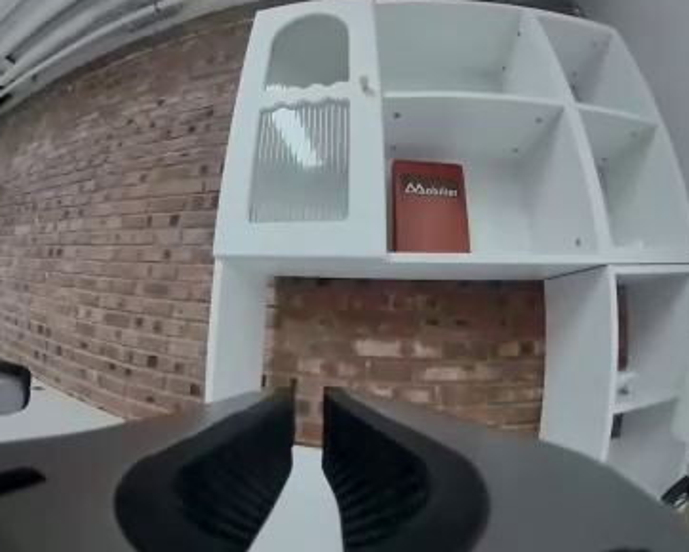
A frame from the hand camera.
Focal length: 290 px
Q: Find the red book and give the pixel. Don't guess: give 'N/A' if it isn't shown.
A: <433, 206>
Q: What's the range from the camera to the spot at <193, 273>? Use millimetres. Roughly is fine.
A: I'd estimate 831mm.
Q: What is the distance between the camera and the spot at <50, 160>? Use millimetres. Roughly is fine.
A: I'd say 1015mm.
